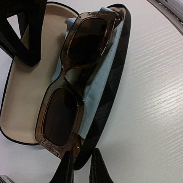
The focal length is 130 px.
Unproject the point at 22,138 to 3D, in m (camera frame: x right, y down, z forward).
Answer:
(-0.073, 0.051, 0.120)

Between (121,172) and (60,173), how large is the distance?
0.240 feet

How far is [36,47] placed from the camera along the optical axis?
11.7 cm

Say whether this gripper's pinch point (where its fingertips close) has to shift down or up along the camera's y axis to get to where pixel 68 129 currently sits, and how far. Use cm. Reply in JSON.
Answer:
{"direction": "up", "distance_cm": 2.1}

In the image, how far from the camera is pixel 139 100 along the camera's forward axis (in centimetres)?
12.3

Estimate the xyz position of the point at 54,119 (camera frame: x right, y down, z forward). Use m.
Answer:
(-0.033, 0.025, 0.111)

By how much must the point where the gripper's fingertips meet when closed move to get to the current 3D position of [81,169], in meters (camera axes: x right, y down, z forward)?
(0.001, 0.033, 0.029)

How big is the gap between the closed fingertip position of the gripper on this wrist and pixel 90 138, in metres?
0.020

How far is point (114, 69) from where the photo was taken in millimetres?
92

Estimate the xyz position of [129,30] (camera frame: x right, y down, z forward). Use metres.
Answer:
(0.033, -0.050, 0.097)

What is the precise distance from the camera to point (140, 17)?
0.150 meters

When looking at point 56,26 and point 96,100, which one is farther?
point 56,26

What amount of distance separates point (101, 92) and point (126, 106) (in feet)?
0.158

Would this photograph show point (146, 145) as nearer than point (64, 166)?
No

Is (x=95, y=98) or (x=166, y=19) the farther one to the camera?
(x=166, y=19)

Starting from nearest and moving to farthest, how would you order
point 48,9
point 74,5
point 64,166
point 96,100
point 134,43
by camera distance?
point 64,166
point 96,100
point 48,9
point 134,43
point 74,5

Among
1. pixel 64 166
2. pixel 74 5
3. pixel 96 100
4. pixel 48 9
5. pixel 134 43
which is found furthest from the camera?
pixel 74 5

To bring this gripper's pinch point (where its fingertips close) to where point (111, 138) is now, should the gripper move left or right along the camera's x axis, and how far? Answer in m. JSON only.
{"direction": "right", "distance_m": 0.030}

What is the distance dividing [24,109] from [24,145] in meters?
0.075

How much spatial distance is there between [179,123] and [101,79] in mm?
87

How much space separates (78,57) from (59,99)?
3.9 cm

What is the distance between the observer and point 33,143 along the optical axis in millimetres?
127

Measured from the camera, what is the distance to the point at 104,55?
0.313ft

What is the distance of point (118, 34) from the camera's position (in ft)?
0.306

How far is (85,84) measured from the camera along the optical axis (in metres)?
0.100

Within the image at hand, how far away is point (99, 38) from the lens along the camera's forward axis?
0.333 ft

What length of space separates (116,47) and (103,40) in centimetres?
1.4
